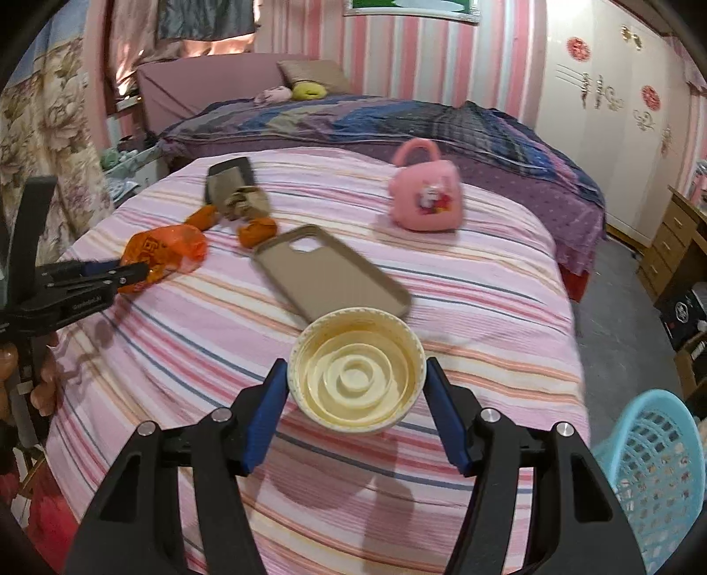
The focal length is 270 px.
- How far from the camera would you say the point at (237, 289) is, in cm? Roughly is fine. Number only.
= 22
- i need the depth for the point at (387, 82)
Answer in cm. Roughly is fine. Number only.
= 214
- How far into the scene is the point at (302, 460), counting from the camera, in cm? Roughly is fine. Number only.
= 12
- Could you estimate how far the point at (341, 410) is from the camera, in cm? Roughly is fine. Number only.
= 11
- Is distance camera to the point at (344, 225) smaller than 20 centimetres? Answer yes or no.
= no
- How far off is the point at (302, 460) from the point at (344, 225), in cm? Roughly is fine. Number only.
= 24
